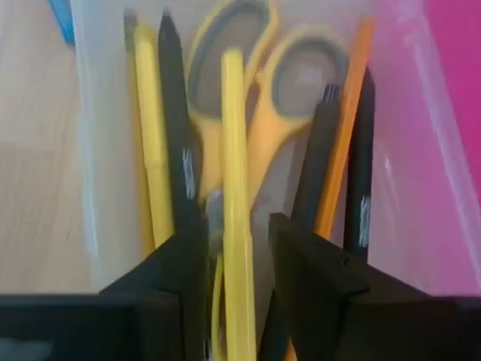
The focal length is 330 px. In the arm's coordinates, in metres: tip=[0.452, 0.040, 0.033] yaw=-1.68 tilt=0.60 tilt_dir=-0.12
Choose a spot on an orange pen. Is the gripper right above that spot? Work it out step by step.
Orange pen: at (342, 150)
Spot straight below the gripper: (236, 238)
Error right in the picture ≈ 0.044 m
Error up in the picture ≈ 0.036 m
Picture right, in the arm's axes = (cos(yaw), sin(yaw)) = (cos(-1.68), sin(-1.68)) = (-0.109, -0.994)
Picture up, in the arm's axes = (-sin(yaw), cos(yaw)) = (0.994, -0.109)
Move = error right × picture right + error up × picture up = 0.044 × (-0.109, -0.994) + 0.036 × (0.994, -0.109) = (0.031, -0.048) m
Goal = tip + move = (0.452, 0.040) + (0.031, -0.048) = (0.483, -0.008) m
Distance to move = √(0.031² + (-0.048)²) = 0.057 m
Lined up (within 0.02 m)? 0.057 ≥ 0.02, so no
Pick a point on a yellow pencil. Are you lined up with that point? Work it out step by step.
Yellow pencil: at (234, 191)
Spot straight below the gripper: (236, 238)
Error right in the picture ≈ -0.001 m
Error up in the picture ≈ 0.018 m
Picture right, in the arm's axes = (cos(yaw), sin(yaw)) = (cos(-1.68), sin(-1.68)) = (-0.109, -0.994)
Picture up, in the arm's axes = (-sin(yaw), cos(yaw)) = (0.994, -0.109)
Move = error right × picture right + error up × picture up = -0.001 × (-0.109, -0.994) + 0.018 × (0.994, -0.109) = (0.018, -0.001) m
Goal = tip + move = (0.452, 0.040) + (0.018, -0.001) = (0.470, 0.039) m
Distance to move = √(0.018² + (-0.001)²) = 0.018 m
Lined up (within 0.02 m)? 0.018 < 0.02, so yes
